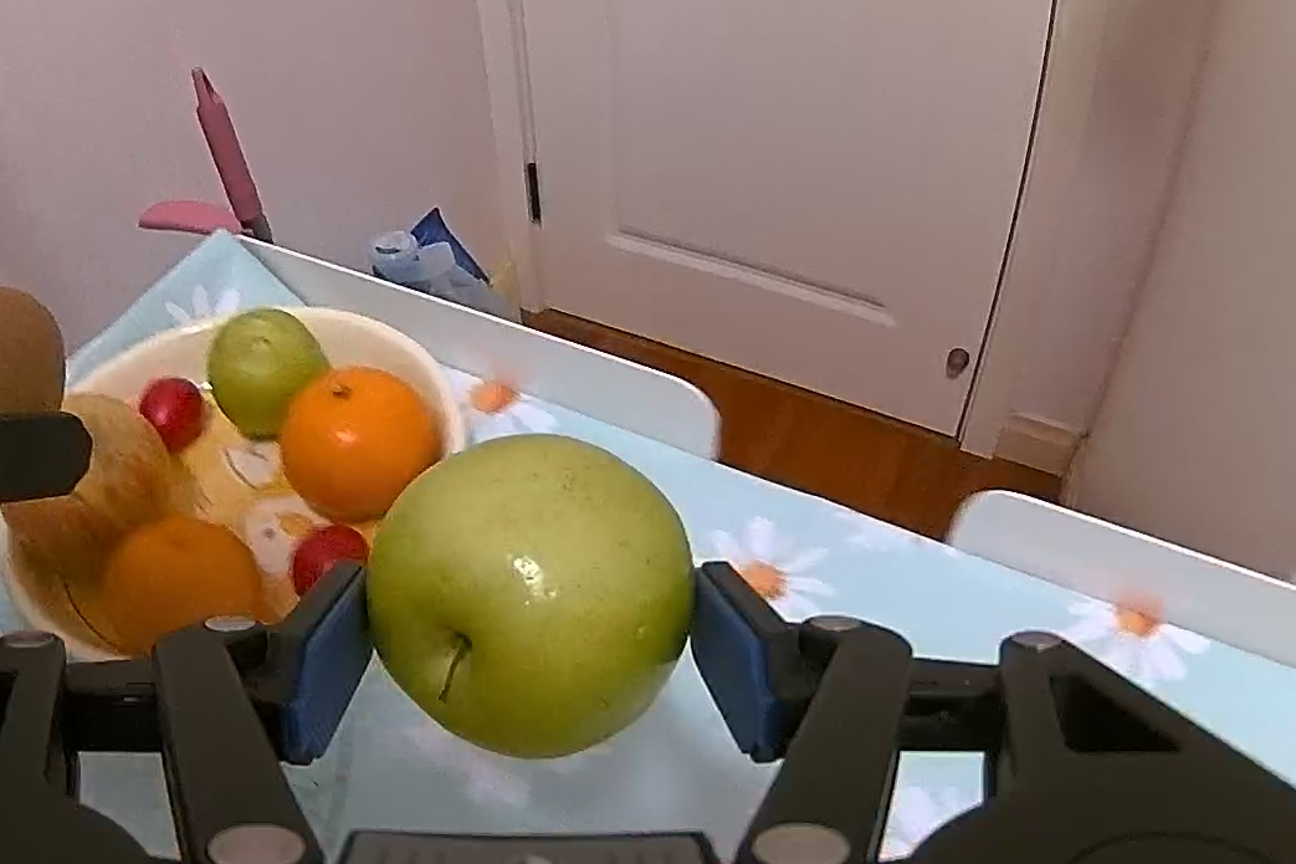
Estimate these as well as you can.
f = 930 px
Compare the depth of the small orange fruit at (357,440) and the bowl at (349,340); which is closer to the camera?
small orange fruit
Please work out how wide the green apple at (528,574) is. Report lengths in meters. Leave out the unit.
0.047
